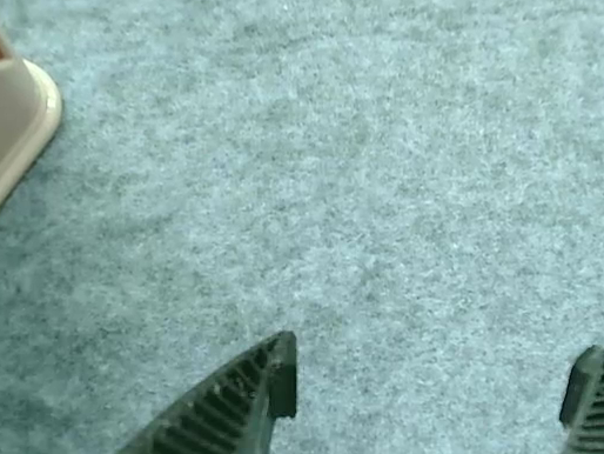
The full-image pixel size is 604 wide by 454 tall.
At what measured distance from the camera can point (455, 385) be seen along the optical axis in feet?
0.52

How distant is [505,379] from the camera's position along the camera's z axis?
15.9cm

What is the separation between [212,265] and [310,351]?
1.61 inches

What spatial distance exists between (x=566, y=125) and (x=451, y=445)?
0.12 meters

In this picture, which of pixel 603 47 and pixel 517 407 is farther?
pixel 603 47

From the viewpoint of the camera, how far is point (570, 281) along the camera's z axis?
0.555 feet

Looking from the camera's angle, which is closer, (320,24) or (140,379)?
(140,379)

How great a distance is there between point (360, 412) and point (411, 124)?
99 mm

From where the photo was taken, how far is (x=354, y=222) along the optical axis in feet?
0.57

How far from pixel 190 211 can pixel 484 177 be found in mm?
100

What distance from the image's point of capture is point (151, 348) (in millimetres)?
159

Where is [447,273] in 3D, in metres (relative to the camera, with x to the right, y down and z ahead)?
(0.047, 0.015, 0.169)

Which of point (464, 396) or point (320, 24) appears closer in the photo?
point (464, 396)

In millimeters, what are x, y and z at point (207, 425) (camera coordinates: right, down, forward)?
(-17, 36, 98)

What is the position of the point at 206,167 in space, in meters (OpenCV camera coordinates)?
(-0.031, -0.020, 0.178)

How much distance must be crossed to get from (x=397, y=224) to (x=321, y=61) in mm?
66

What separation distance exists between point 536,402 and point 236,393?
3.96 inches

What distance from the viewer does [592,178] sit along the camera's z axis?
182mm

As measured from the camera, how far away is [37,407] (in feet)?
0.50

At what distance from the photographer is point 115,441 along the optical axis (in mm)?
151

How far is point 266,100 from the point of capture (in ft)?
0.61
